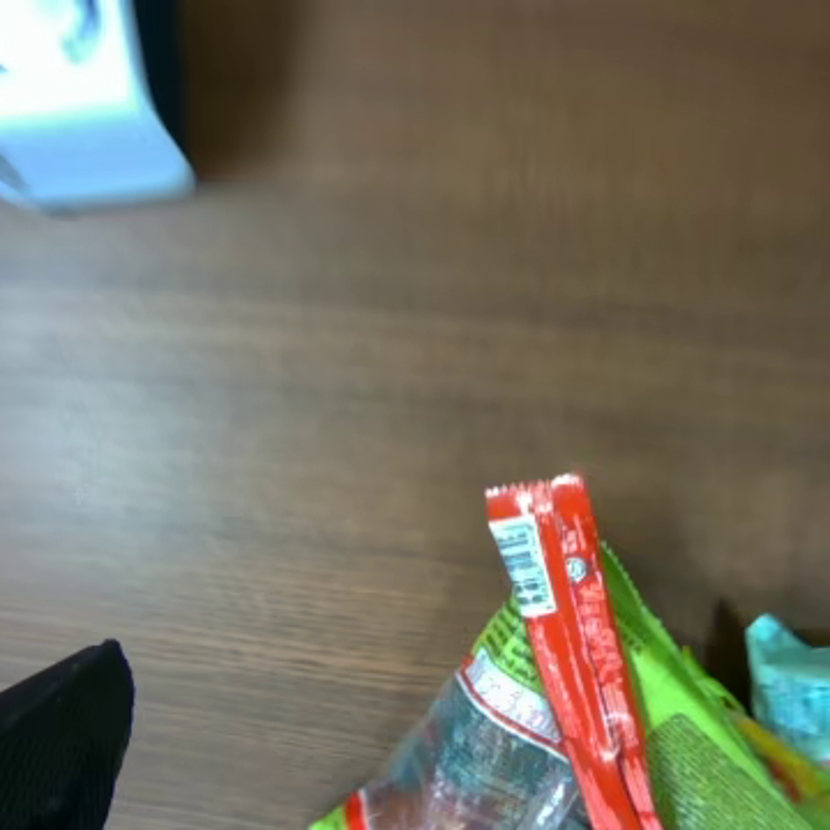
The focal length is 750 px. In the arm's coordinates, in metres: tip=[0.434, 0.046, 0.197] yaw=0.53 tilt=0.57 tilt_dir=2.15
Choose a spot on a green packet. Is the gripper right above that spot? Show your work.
Green packet: pixel (476, 773)
Going straight down, the gripper lands at: (506, 585)
Gap right in the image ≈ -0.011 m
Gap up in the image ≈ -0.066 m
Image right, in the arm's axes = (cos(yaw), sin(yaw)) = (cos(0.53), sin(0.53)) = (0.863, 0.506)
Image up, in the arm's axes = (-sin(yaw), cos(yaw)) = (-0.506, 0.863)
Move = gap right × image right + gap up × image up = -0.011 × (0.863, 0.506) + (-0.066) × (-0.506, 0.863) = (0.024, -0.063) m
Goal = tip + move = (0.434, 0.046) + (0.024, -0.063) = (0.458, -0.017) m
Length of the move = √(0.024² + (-0.063)²) = 0.067 m
Lined up (within 0.02 m)? 0.067 ≥ 0.02, so no
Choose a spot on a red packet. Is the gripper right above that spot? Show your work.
Red packet: pixel (540, 522)
Going straight down, the gripper lands at: (506, 585)
Gap right in the image ≈ 0.011 m
Gap up in the image ≈ 0.020 m
Image right, in the arm's axes = (cos(yaw), sin(yaw)) = (cos(0.53), sin(0.53)) = (0.863, 0.506)
Image up, in the arm's axes = (-sin(yaw), cos(yaw)) = (-0.506, 0.863)
Move = gap right × image right + gap up × image up = 0.011 × (0.863, 0.506) + 0.020 × (-0.506, 0.863) = (-0.001, 0.023) m
Goal = tip + move = (0.434, 0.046) + (-0.001, 0.023) = (0.433, 0.069) m
Length of the move = √((-0.001)² + 0.023²) = 0.023 m
Lined up (within 0.02 m)? 0.023 ≥ 0.02, so no
